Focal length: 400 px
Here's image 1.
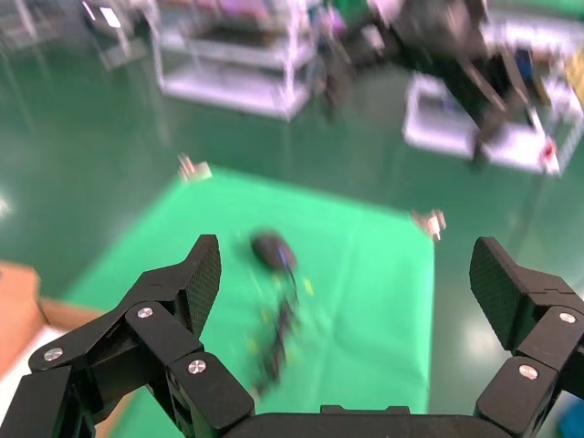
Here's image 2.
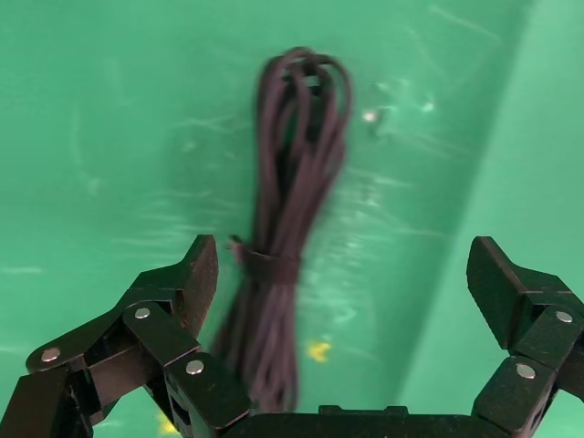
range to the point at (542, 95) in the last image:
17.1 cm
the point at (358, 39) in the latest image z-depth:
17.4 cm
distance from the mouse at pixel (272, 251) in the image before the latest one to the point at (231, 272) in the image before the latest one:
8.3 cm
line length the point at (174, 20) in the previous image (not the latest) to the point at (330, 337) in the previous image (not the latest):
328.5 cm
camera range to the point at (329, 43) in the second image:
17.5 cm
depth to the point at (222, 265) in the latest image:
19.3 cm
